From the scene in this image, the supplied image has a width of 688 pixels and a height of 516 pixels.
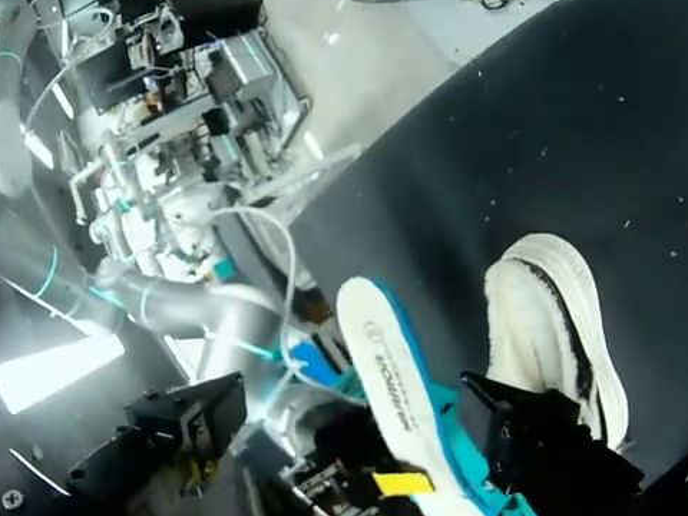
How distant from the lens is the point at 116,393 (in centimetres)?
289.6

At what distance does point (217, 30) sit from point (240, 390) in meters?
2.120

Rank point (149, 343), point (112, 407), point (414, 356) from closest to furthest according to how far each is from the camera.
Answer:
1. point (414, 356)
2. point (112, 407)
3. point (149, 343)

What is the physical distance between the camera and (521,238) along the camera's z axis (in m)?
0.212

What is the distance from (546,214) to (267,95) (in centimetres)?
202.8

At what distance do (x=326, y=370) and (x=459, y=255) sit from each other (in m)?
1.393

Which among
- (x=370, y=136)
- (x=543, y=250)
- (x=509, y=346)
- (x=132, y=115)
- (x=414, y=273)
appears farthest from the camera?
(x=132, y=115)

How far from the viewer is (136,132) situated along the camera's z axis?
1462 millimetres

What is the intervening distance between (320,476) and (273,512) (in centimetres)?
513.3

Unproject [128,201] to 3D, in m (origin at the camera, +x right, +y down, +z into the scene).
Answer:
(-1.188, -0.328, 1.343)

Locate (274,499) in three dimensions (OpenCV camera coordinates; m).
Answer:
(-1.128, 3.781, 3.563)

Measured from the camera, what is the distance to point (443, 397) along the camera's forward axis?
0.431 metres

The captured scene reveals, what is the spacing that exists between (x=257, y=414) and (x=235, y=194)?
1067 millimetres

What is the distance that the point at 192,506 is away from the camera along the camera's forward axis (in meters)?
2.685

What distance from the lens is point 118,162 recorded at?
1300 mm

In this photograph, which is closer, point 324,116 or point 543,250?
point 543,250

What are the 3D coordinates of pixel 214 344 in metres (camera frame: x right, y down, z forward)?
(-0.167, 0.109, 0.352)

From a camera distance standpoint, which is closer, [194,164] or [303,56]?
[303,56]

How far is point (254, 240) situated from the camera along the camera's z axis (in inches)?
48.57

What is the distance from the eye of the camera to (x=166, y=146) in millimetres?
3104

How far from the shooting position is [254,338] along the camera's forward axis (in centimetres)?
36.2

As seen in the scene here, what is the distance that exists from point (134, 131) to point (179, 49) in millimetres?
588

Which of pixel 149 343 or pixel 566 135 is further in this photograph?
pixel 149 343
